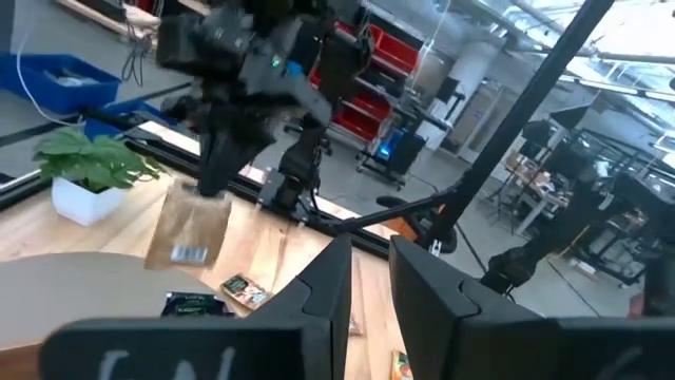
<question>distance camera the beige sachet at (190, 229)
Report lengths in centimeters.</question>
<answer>28.7 centimeters.</answer>
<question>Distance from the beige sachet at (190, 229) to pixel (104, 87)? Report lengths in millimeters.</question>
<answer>2778 millimeters.</answer>
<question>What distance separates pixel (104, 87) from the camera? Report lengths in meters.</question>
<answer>2.437 meters.</answer>
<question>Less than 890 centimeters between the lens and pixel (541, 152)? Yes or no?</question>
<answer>Yes.</answer>
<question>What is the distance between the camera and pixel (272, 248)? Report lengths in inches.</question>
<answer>26.6 inches.</answer>
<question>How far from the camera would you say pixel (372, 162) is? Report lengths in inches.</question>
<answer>165.6 inches.</answer>
